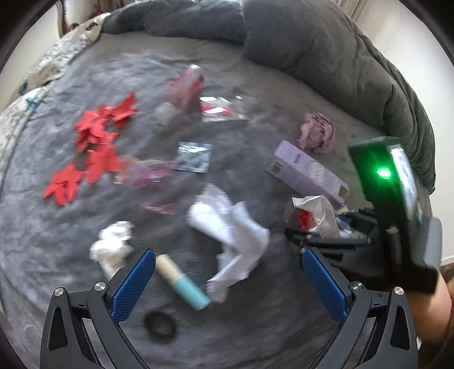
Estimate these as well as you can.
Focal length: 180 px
(1) How wide must the gripper open to fit around the blue sachet?
Solution: 4.6 cm.
(2) How far is the pink bottle from me, looking through this camera?
Solution: 22.6 cm.
(3) What's the camera's distance to the grey blanket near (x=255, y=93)?
Solution: 29.4 cm.
(4) Compare the depth of the crumpled tissue and the crumpled pink paper ball; which is closer to the camera?
Solution: The crumpled tissue.
